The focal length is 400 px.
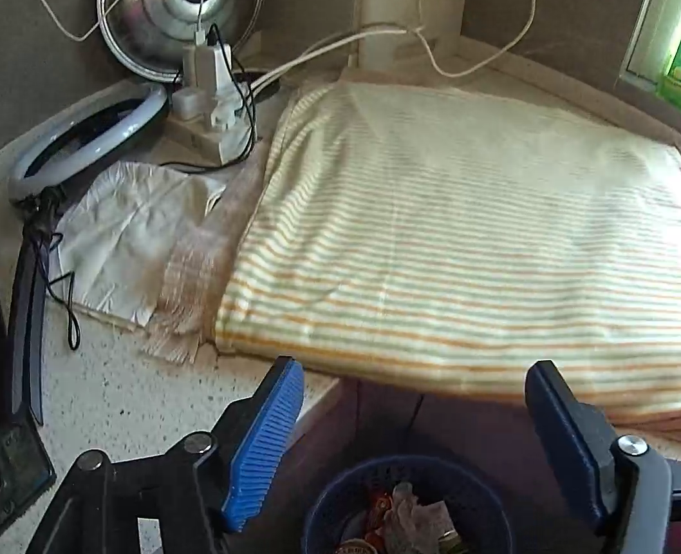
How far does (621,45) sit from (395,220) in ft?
1.800

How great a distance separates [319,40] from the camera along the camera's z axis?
0.564 meters

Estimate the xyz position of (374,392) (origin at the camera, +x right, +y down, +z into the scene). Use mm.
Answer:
(36, 132, 441)

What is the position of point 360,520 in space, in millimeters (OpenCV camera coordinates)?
(15, 365, 515)

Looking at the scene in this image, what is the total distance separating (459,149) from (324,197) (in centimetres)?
17.4

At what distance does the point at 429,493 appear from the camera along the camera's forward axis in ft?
1.716

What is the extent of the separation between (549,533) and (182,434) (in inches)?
19.12

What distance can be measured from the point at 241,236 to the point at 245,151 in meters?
0.141

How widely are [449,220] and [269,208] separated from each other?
0.155 metres

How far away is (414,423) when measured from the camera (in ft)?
1.588

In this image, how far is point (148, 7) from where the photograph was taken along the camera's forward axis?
0.428 m

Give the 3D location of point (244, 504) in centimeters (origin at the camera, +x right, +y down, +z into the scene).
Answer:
(-2.1, 4.5, 7.0)

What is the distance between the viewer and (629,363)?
0.219m

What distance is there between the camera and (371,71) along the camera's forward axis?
539 mm

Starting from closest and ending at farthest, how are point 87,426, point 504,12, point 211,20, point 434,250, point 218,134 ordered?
point 87,426 < point 434,250 < point 218,134 < point 211,20 < point 504,12

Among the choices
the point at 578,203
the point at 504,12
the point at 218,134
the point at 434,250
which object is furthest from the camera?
the point at 504,12

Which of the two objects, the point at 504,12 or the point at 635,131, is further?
the point at 504,12

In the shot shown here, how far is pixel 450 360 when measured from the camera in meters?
0.243

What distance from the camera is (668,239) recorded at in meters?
0.305

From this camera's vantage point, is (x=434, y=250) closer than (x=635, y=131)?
Yes

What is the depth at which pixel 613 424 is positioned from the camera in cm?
21.4

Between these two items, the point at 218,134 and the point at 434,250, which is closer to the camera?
the point at 434,250

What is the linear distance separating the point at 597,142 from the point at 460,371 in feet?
1.402
